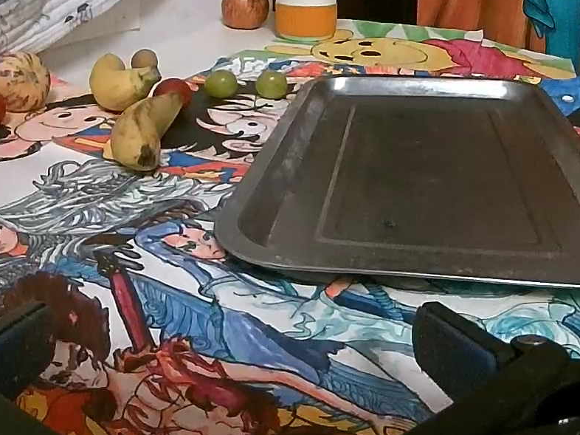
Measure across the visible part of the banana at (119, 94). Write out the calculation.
Real size ≈ 3.5 cm
Opposite edges: (115, 112), (127, 68)
Size in pixels = √((127 - 115)² + (112 - 68)²) = 46 px
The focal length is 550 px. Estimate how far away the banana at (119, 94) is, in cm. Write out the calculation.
Depth = focal length · real size / size in pixels = 550 · 3.5 / 46 = 41.8 cm
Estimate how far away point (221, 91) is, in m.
0.452
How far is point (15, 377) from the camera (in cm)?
9.9
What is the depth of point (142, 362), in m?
0.173
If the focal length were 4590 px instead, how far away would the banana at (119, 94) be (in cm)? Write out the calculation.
Depth = focal length · real size / size in pixels = 4590 · 3.5 / 46 = 349.2 cm
